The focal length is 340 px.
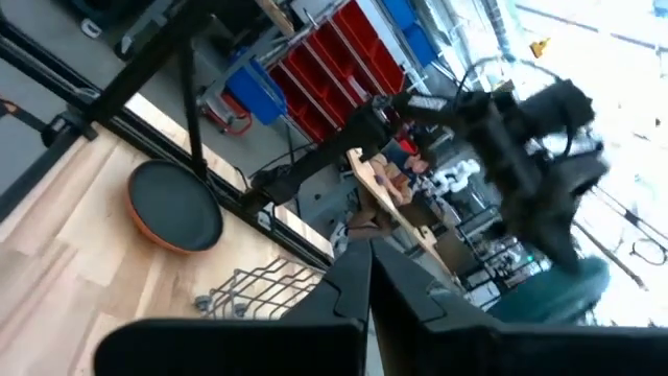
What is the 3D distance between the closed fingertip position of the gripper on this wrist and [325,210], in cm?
293.1

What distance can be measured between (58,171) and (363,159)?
2.339m

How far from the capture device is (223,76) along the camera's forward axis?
2423 mm

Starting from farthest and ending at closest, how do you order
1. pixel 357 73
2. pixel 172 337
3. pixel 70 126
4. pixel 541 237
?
pixel 357 73 > pixel 70 126 > pixel 541 237 > pixel 172 337

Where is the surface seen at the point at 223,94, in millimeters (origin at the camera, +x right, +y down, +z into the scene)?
(-863, -737, 2602)

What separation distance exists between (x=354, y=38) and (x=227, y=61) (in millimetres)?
1422

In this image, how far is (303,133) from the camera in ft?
12.344

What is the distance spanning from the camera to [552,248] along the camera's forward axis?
0.373 meters

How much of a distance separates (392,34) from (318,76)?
0.882 m

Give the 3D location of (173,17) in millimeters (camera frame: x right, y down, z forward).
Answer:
(-265, -282, 547)

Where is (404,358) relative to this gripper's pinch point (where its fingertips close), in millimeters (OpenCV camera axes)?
(3, 15, -42)

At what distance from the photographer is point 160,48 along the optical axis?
1.848ft

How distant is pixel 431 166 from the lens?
10.398 feet

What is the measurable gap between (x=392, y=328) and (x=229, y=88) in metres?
2.743

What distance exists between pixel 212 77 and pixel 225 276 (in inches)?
85.60

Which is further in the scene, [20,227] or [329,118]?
[329,118]

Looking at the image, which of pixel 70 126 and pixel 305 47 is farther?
pixel 305 47

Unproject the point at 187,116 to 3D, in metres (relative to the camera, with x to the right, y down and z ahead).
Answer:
(-0.286, -0.142, 0.649)

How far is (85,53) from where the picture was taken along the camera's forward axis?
6.220 ft

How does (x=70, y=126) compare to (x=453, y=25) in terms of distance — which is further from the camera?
(x=453, y=25)

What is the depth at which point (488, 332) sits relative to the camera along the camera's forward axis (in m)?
0.038

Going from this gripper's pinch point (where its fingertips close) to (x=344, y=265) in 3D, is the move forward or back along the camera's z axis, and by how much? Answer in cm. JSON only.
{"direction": "back", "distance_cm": 2.7}

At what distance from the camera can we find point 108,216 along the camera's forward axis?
523mm

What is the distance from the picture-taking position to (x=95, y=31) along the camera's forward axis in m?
2.065

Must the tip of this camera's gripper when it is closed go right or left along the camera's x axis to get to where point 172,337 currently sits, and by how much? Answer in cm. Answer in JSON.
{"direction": "left", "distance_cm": 2.7}

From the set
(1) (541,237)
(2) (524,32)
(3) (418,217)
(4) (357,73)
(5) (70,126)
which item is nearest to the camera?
(1) (541,237)

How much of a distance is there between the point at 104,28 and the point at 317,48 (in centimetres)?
182.7
